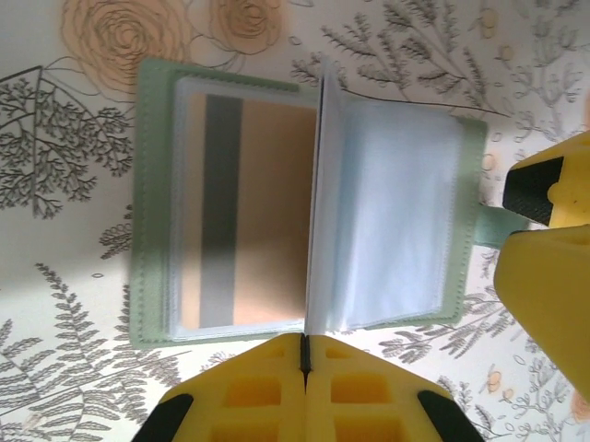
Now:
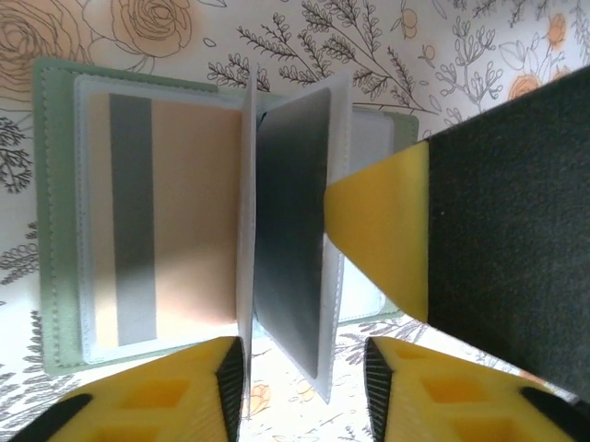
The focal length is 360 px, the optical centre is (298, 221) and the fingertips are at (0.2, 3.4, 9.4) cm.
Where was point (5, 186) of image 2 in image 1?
[111, 170]
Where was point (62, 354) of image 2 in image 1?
[144, 330]
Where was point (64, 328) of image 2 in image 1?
[149, 306]
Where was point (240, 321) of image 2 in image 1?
[313, 315]
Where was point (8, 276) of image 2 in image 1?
[107, 252]
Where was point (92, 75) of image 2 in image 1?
[193, 77]
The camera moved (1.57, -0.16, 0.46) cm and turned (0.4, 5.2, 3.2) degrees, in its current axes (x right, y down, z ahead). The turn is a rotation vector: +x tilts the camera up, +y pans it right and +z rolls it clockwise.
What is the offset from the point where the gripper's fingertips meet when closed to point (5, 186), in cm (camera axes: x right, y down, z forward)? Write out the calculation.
Match in image 1: (111, 170)
Lens distortion: small
Corrected for the turn = (111, 170) rotated by (-0.4, -5.2, -3.2) degrees = (65, 182)
Shift in x = 65 - 5 = 60 px
Pixels from centre = 65 - 298 = -233 px
Depth = (focal length · move right - pixels from centre · move ahead) / shift = (360 · 1.57 - (-233) · 0.46) / 60 = (565.2 - (-107.18)) / 60 = 672.38 / 60 = 11.2 cm
Right of the camera = (x - centre x) · depth / focal length = (5 - 298) · 11.2 / 360 = -9.1 cm
Down from the camera = (y - centre y) · depth / focal length = (186 - 221) · 11.2 / 360 = -1.1 cm
From the fingertips = (right, down, depth) - fingertips = (-9.1, -1.1, 11.2) - (0.2, 3.4, 9.4) = (-9.3, -4.5, 1.8) cm
Between the fingers? no
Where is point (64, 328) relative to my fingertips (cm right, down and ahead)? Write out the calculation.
Match in image 1: (149, 306)
Lens distortion: small
Corrected for the turn = (149, 306) rotated by (-0.4, -5.2, -3.2) degrees = (114, 322)
Shift in x = 114 - 64 = 50 px
Pixels from centre = 114 - 298 = -184 px
Depth = (focal length · move right - pixels from centre · move ahead) / shift = (360 · 1.57 - (-184) · 0.46) / 50 = (565.2 - (-84.64)) / 50 = 649.84 / 50 = 13.0 cm
Right of the camera = (x - centre x) · depth / focal length = (64 - 298) · 13.0 / 360 = -8.4 cm
Down from the camera = (y - centre y) · depth / focal length = (328 - 221) · 13.0 / 360 = 3.9 cm
From the fingertips = (right, down, depth) - fingertips = (-8.4, 3.9, 13.0) - (0.2, 3.4, 9.4) = (-8.6, 0.5, 3.6) cm
Between the fingers? no
